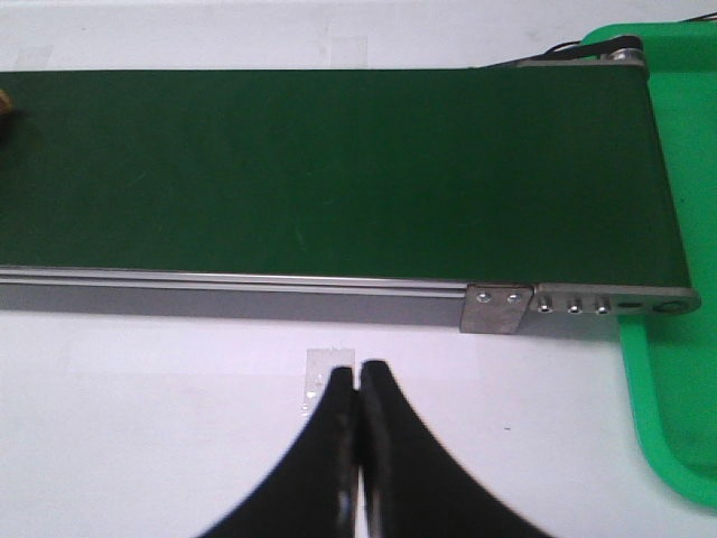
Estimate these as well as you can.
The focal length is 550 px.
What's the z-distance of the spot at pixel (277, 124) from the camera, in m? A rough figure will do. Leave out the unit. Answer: 0.34
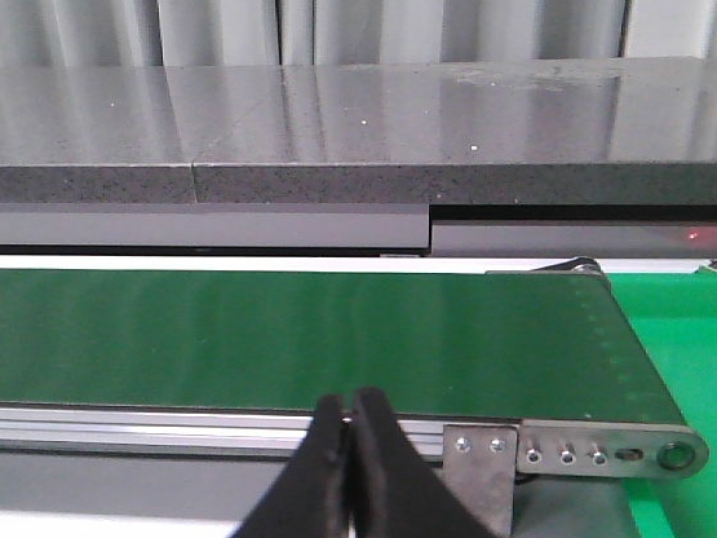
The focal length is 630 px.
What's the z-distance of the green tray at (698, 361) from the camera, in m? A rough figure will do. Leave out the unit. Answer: 0.44
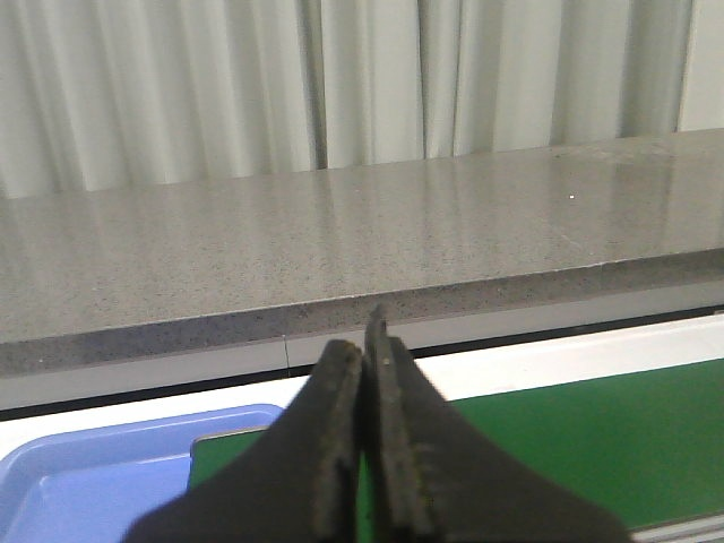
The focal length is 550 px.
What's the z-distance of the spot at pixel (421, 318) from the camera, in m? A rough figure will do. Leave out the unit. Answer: 0.64
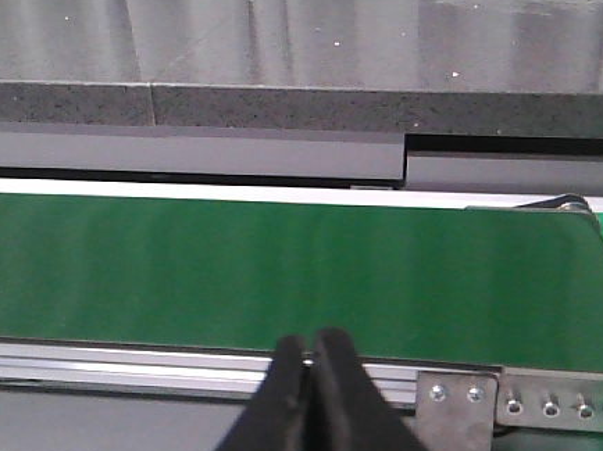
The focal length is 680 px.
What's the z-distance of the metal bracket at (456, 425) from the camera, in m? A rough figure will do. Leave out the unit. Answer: 0.30
